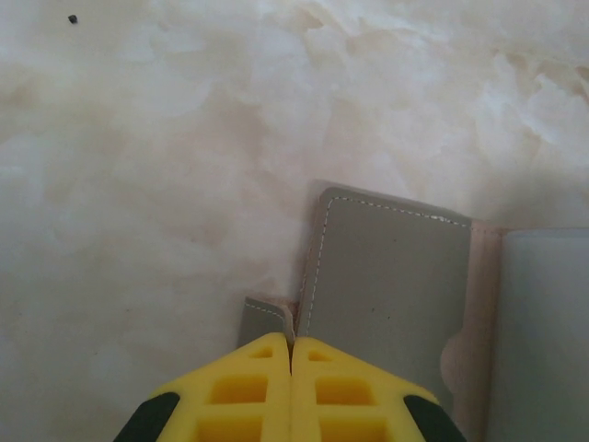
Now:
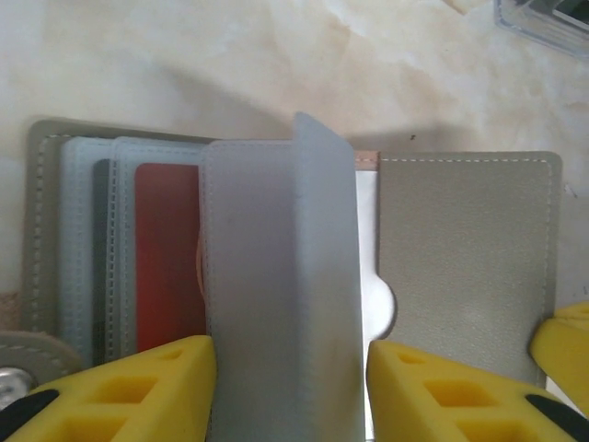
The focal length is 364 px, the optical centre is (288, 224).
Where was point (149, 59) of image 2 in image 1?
[387, 157]
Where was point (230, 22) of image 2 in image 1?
[445, 132]
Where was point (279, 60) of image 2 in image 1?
[480, 161]
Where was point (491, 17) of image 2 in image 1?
out of view
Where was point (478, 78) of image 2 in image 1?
out of view
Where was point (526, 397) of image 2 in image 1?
on the gripper
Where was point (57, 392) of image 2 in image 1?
on the gripper
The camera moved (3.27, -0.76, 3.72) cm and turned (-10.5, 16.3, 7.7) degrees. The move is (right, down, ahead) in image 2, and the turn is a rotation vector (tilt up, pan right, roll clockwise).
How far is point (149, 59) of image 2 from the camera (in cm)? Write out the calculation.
Match in image 1: (387, 157)
Lens distortion: small
Without the rotation = (387, 157) rotated by (10.5, -16.3, -7.7) degrees = (269, 82)
Parallax in x = 269 - 149 = 120 px
Pixels from centre = 269 - 288 = -19 px
Depth = (focal length * move right - pixels from centre * move ahead) / parallax = (364 * 3.27 - (-19) * 3.72) / 120 = (1190.28 - (-70.68)) / 120 = 1260.96 / 120 = 10.5 cm
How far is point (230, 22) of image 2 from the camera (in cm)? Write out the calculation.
Match in image 1: (445, 132)
Lens distortion: small
Without the rotation = (445, 132) rotated by (10.5, -16.3, -7.7) degrees = (322, 53)
Parallax in x = 322 - 230 = 92 px
Pixels from centre = 322 - 288 = 34 px
Depth = (focal length * move right - pixels from centre * move ahead) / parallax = (364 * 3.27 - 34 * 3.72) / 92 = (1190.28 - 126.48) / 92 = 1063.8 / 92 = 11.6 cm
